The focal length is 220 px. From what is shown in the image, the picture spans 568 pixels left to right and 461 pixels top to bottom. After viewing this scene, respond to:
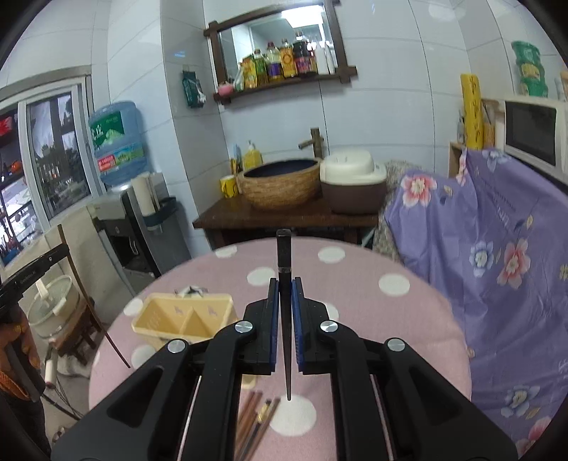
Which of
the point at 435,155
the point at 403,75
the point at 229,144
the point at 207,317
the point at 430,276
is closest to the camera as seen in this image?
the point at 207,317

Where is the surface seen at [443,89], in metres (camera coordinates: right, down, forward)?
(0.819, -0.718, 0.724)

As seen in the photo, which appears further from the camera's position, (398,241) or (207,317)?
(398,241)

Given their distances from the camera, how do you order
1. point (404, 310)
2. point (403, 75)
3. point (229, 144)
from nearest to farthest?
point (404, 310) → point (403, 75) → point (229, 144)

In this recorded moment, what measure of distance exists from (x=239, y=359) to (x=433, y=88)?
1.283 m

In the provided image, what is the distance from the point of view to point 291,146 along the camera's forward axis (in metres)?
1.120

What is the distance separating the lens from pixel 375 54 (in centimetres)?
75.3

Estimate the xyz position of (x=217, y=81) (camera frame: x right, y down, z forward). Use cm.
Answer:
(-38.4, -84.8, 99.9)

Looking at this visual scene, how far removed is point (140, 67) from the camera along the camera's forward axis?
668 millimetres

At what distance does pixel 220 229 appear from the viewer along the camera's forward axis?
948mm

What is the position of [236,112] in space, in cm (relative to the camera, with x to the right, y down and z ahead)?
(-26.9, -66.1, 109.2)

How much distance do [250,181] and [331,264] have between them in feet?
1.552

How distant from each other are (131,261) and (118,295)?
0.769ft

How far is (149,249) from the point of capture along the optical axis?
868 mm

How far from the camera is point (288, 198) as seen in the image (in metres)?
0.825

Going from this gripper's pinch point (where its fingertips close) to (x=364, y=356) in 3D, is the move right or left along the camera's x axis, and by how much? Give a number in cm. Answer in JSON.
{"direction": "right", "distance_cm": 2.4}

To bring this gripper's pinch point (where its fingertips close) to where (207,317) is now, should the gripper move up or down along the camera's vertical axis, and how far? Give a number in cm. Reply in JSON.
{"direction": "down", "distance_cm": 9.1}

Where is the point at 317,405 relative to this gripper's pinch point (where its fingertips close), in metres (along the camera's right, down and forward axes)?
(0.047, 0.217, 0.105)

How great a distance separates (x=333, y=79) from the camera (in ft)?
2.906

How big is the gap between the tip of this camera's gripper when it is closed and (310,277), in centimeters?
38.0

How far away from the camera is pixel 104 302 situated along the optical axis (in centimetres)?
83.1

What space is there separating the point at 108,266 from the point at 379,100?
1.669 m

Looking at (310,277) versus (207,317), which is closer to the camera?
(207,317)

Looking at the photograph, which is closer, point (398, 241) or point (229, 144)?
point (398, 241)

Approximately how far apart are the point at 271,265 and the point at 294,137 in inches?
31.22

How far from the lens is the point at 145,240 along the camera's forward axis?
84.5 centimetres

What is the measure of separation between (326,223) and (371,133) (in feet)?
1.944
